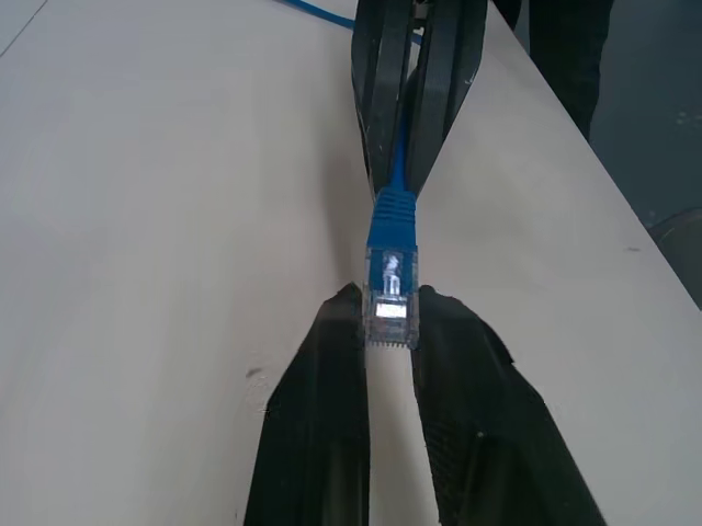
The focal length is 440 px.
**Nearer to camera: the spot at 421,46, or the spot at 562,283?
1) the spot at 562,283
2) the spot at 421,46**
2

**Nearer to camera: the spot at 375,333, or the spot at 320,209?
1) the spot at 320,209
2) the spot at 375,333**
2

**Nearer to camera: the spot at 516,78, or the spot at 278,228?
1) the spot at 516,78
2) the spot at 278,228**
2

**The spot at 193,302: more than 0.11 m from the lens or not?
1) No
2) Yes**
2

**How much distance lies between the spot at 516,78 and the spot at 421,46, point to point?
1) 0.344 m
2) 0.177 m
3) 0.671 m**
2

